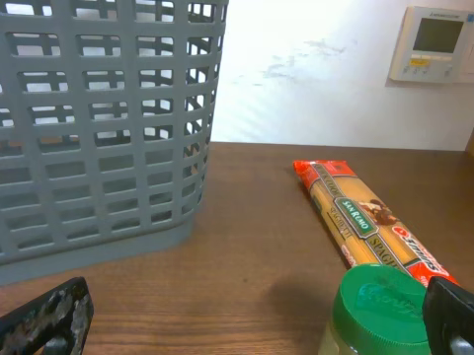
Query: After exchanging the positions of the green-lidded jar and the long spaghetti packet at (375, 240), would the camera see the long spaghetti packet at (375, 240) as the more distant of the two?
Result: no
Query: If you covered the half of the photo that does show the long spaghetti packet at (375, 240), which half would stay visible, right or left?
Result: left
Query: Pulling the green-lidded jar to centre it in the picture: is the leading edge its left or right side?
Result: left
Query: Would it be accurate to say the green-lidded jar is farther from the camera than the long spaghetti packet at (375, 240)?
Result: no
